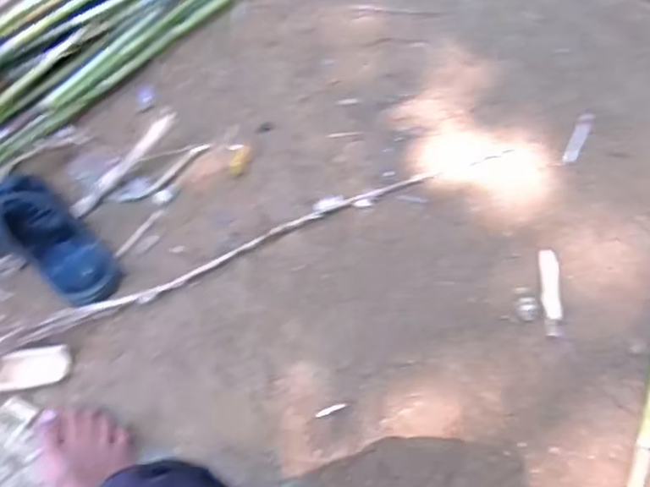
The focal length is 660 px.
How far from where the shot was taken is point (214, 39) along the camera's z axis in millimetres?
1168

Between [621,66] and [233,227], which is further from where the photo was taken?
[621,66]

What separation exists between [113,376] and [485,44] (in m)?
0.832

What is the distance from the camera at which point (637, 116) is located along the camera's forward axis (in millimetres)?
1047

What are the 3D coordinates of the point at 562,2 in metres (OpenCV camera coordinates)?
(0.451, -0.459, 1.257)

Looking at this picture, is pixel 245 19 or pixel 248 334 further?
pixel 245 19

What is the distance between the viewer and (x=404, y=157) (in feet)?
3.311

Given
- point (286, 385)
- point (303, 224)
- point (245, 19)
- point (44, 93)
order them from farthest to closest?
point (245, 19) → point (44, 93) → point (303, 224) → point (286, 385)

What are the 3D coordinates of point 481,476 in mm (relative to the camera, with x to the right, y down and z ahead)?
(172, 257, 729)

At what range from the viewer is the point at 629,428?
76.2 cm

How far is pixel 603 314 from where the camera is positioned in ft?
2.798

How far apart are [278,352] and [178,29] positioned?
64.7 centimetres

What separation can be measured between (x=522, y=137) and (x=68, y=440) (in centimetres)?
76.8

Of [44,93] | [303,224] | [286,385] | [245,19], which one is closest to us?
[286,385]

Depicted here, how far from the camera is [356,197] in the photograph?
37.55 inches

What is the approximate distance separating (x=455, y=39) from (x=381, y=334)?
2.016 feet

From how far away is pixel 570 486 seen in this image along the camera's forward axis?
72.3cm

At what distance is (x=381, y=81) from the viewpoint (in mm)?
1098

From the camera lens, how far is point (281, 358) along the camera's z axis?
81.7 centimetres

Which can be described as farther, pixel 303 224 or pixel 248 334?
pixel 303 224

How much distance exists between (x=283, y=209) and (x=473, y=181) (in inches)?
11.05

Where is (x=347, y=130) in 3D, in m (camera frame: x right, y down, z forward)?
(0.035, -0.179, 1.047)

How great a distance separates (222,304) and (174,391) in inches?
5.12
